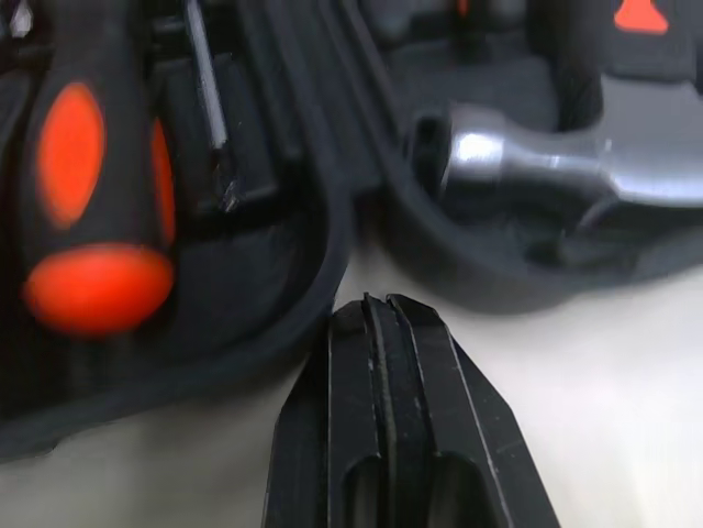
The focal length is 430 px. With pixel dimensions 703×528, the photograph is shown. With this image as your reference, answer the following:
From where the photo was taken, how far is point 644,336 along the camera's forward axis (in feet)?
0.325

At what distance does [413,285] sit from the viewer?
0.103m

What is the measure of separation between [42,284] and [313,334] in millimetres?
46

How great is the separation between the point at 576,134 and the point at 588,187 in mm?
13

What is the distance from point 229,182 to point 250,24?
1.69 inches

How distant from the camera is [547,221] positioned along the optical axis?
95mm

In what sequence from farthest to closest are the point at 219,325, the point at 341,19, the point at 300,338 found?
the point at 341,19 → the point at 219,325 → the point at 300,338

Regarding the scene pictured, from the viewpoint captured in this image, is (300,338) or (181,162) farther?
(181,162)

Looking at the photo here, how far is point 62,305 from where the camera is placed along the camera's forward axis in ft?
0.236

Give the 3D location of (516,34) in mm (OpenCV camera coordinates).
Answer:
(49, -66, 124)

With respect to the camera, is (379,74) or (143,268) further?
(379,74)

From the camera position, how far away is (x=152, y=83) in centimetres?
10.6

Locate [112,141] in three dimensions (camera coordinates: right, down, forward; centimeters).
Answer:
(-4.6, -2.4, 8.5)

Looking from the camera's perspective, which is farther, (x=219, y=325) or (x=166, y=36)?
(x=166, y=36)

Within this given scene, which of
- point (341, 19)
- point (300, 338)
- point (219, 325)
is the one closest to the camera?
point (300, 338)

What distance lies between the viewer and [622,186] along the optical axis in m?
0.090

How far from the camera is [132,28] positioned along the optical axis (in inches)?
4.25

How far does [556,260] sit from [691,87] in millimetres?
59

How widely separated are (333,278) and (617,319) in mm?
74

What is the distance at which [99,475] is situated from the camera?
83mm

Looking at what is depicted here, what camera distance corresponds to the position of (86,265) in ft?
0.238

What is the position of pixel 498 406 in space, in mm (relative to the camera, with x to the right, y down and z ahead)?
(22, 21, 63)
